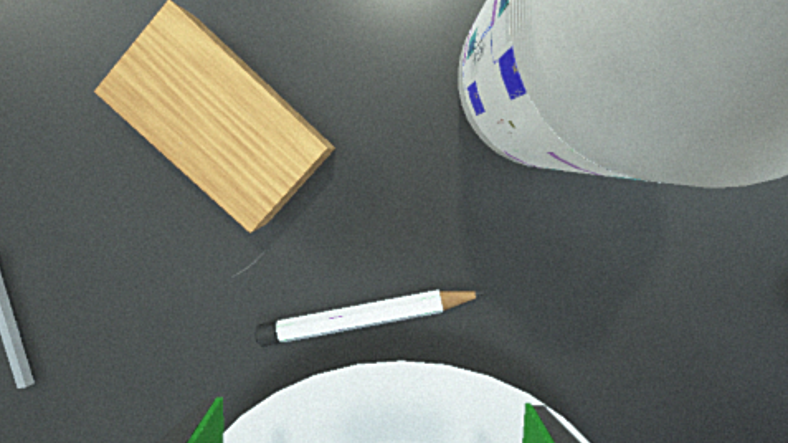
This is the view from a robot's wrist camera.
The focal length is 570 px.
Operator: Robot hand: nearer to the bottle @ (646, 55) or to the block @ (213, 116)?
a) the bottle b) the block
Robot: a
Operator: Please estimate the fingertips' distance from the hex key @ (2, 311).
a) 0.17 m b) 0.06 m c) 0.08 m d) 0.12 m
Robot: a
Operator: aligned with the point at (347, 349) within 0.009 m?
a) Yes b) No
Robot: b
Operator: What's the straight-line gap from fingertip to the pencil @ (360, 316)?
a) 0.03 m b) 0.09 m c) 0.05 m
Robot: b
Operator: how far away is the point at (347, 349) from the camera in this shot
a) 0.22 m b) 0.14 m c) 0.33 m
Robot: a
